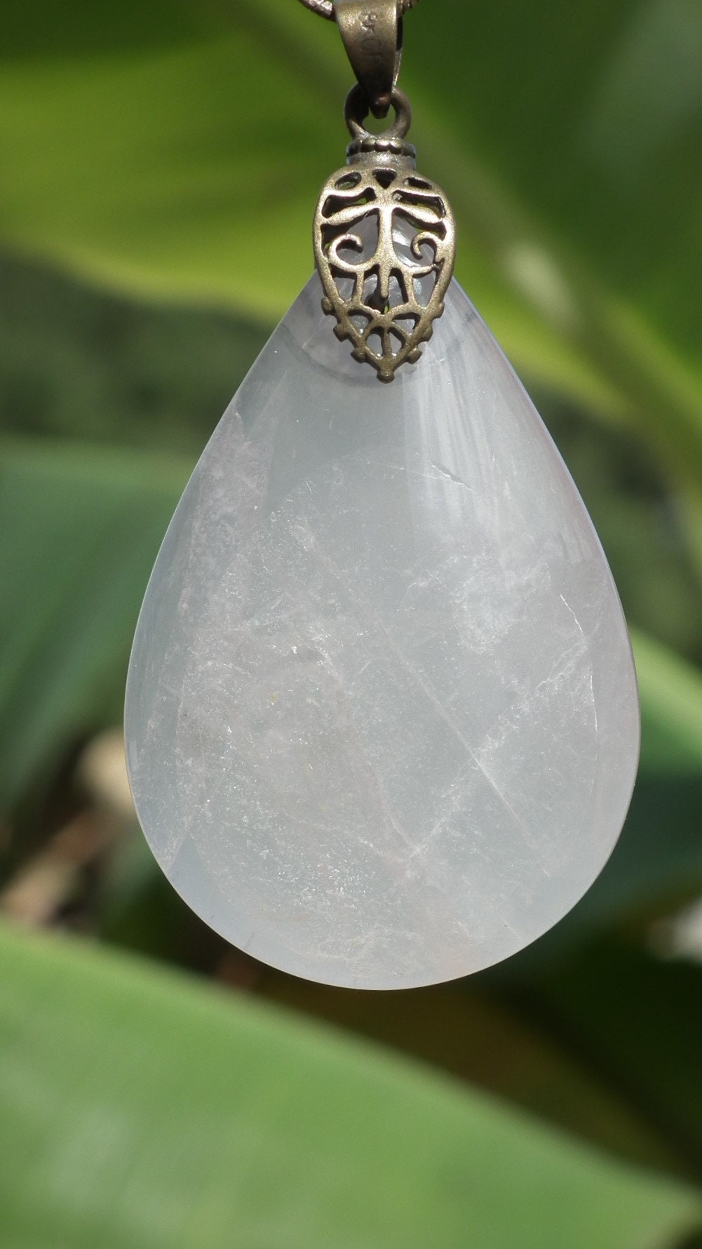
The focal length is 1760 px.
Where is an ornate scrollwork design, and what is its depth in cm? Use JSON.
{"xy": [383, 255], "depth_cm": 10.6}
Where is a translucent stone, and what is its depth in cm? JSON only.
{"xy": [381, 669], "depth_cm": 10.7}
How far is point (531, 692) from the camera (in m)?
0.108
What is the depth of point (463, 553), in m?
0.107
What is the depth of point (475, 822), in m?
0.108
